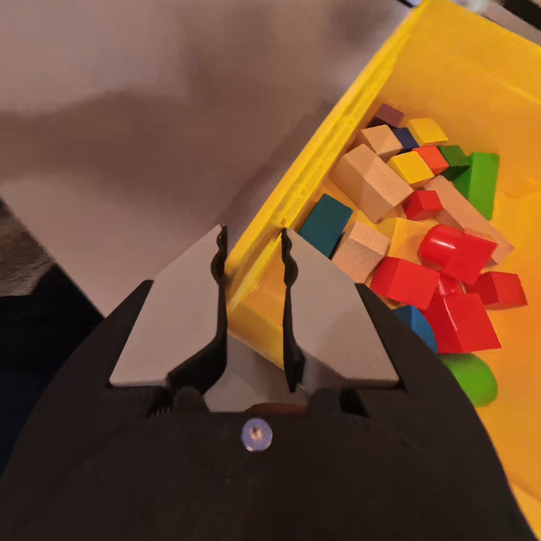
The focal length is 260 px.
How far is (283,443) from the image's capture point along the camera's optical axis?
51 mm

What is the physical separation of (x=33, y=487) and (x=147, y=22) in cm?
40.3

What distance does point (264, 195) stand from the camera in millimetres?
232

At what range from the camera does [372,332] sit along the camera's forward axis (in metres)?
0.08

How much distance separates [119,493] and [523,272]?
299 mm

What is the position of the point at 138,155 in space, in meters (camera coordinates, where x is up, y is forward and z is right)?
(0.102, 0.218, -0.116)

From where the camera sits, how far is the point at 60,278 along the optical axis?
315 millimetres

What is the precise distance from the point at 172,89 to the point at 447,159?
0.902 feet

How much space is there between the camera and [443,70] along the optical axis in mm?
227

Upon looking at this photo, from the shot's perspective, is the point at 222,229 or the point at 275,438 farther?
the point at 222,229

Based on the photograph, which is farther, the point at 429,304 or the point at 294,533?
the point at 429,304

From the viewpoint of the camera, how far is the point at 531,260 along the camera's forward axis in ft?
0.75

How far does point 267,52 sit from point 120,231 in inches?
10.74

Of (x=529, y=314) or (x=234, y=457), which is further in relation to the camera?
(x=529, y=314)

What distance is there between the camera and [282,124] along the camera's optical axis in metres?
0.26

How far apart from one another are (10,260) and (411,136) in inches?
46.64

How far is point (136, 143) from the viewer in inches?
8.71

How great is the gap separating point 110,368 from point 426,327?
0.18 meters

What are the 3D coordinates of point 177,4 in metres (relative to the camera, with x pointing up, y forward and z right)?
(0.323, 0.290, -0.113)

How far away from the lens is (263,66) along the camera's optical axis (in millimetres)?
285

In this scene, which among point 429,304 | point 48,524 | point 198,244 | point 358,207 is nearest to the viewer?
point 48,524

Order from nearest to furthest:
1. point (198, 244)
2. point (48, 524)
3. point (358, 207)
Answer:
1. point (48, 524)
2. point (198, 244)
3. point (358, 207)

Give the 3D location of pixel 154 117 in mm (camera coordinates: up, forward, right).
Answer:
(146, 234, -110)
